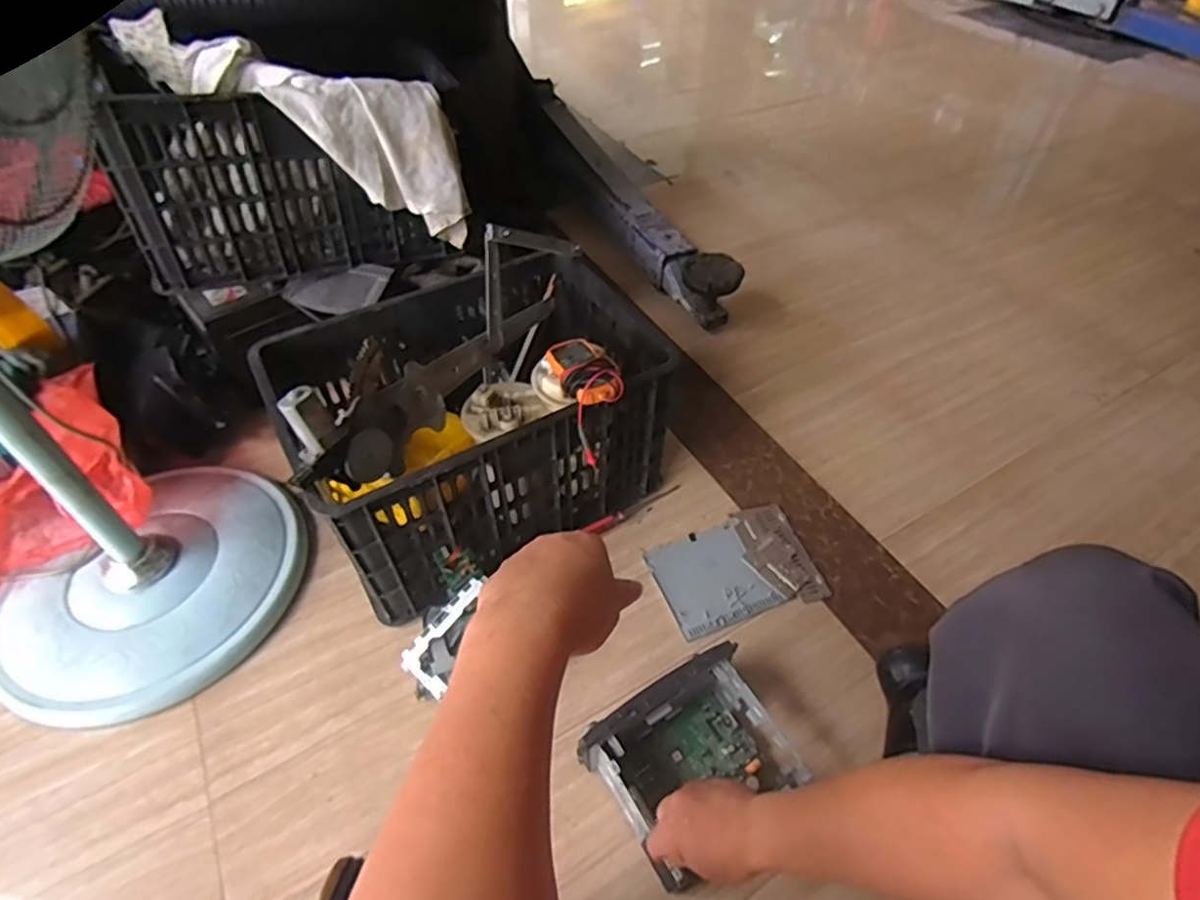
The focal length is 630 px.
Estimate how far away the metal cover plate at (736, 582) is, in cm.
96.0
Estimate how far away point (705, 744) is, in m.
0.660
